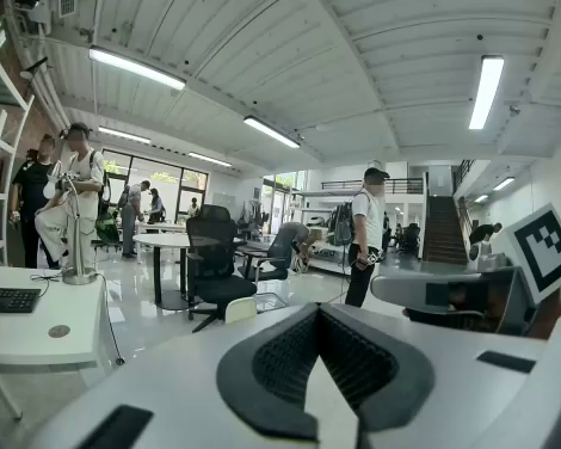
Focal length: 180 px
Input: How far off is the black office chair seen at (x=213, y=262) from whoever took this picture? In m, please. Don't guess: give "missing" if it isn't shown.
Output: 1.77 meters.
